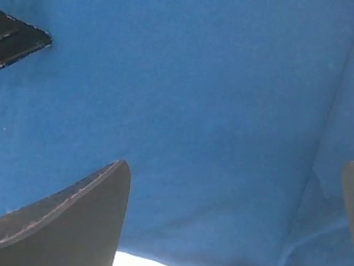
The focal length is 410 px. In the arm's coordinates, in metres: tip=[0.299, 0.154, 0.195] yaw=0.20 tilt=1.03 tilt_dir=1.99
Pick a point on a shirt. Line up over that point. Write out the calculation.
Shirt: pixel (163, 25)
Going straight down, the gripper lands at: (316, 169)
Gap right in the picture ≈ -0.141 m
Gap up in the picture ≈ 0.136 m
Picture right, in the arm's axes = (cos(yaw), sin(yaw)) = (cos(0.20), sin(0.20)) = (0.980, 0.199)
Picture up, in the arm's axes = (-sin(yaw), cos(yaw)) = (-0.199, 0.980)
Move = gap right · picture right + gap up · picture up = -0.141 · (0.980, 0.199) + 0.136 · (-0.199, 0.980) = (-0.165, 0.105) m
Target = tip + move = (0.299, 0.154) + (-0.165, 0.105) = (0.134, 0.259) m
Length of the move = √((-0.165)² + 0.105²) = 0.196 m
Lined up already (within 0.02 m)? 0.196 ≥ 0.02, so no
